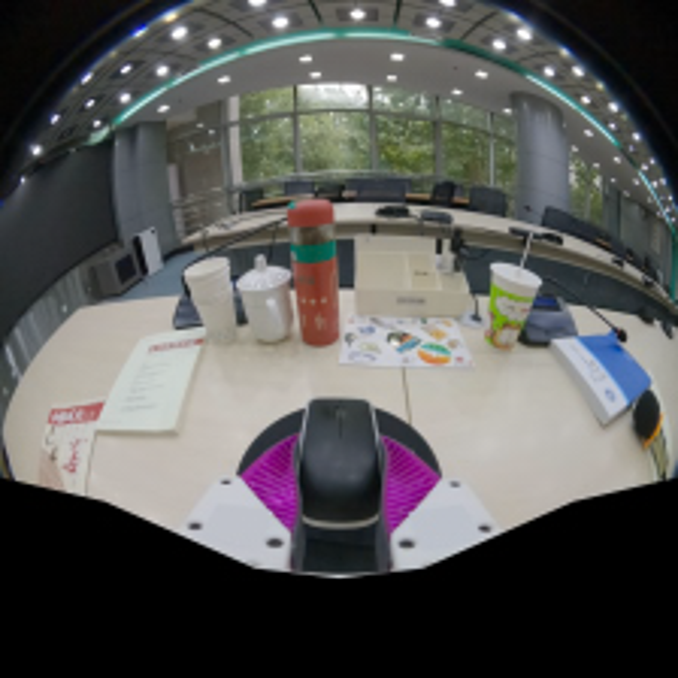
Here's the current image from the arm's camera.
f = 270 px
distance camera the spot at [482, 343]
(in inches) It's roughly 16.5 in from the lens.
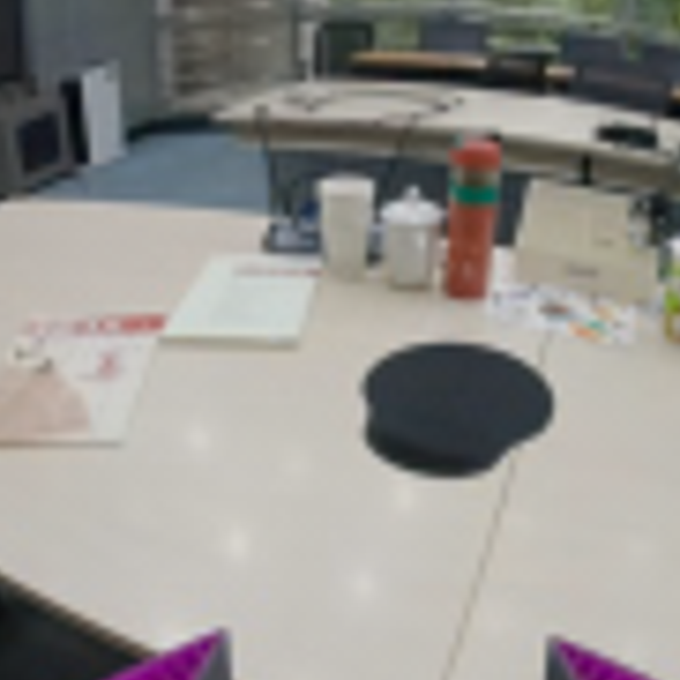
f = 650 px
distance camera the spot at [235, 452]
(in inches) It's roughly 25.6 in from the lens.
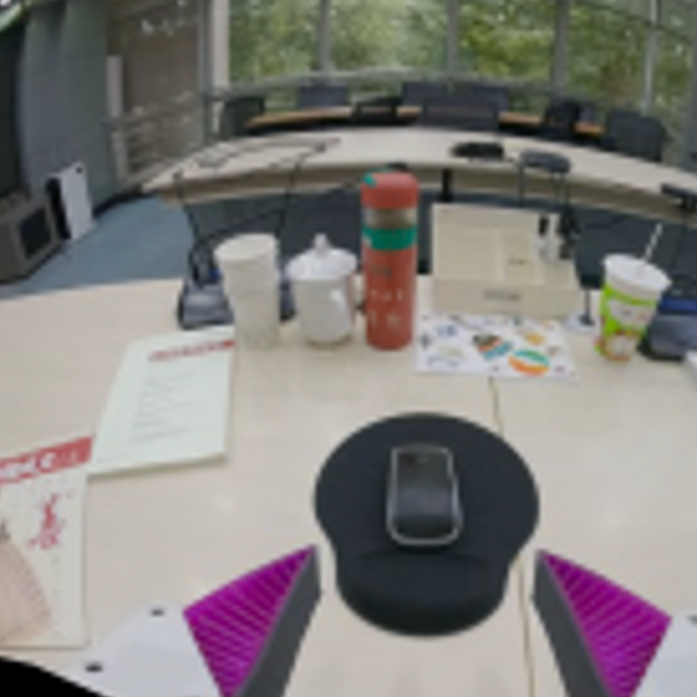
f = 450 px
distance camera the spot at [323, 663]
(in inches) It's roughly 10.8 in from the lens.
